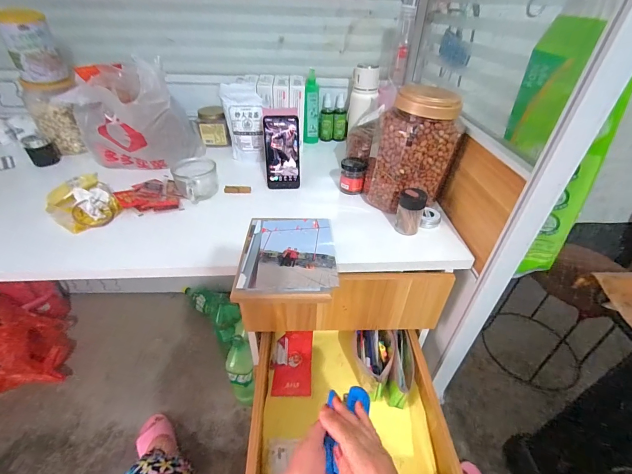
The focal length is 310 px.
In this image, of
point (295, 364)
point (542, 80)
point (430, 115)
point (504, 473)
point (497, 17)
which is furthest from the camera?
point (504, 473)

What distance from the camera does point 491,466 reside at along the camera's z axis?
3.153 ft

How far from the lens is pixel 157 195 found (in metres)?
0.67

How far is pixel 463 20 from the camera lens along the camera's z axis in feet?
2.75

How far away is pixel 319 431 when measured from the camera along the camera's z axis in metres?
0.40

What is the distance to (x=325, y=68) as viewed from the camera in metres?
0.95

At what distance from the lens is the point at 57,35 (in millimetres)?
741

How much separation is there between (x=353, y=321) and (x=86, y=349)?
3.827 feet

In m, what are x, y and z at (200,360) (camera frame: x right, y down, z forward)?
(-0.456, 0.486, 1.210)

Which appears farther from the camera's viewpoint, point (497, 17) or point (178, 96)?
point (178, 96)

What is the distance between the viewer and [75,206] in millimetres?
603

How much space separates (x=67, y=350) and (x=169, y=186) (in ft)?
3.11

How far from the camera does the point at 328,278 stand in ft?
1.58

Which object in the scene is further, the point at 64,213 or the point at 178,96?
the point at 178,96

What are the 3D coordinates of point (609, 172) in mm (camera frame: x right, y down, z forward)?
(1223, -267, 1278)

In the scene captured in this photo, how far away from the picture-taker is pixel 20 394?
1020 mm

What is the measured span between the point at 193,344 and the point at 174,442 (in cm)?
40.6

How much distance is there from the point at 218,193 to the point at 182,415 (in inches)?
31.68

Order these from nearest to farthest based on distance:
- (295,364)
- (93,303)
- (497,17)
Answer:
(295,364) < (497,17) < (93,303)

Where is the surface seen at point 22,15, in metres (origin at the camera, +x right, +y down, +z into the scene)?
(-0.644, -0.486, 0.673)

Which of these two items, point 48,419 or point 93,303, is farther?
point 93,303

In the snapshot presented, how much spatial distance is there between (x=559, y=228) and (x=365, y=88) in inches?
24.04

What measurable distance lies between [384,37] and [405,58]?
106 millimetres
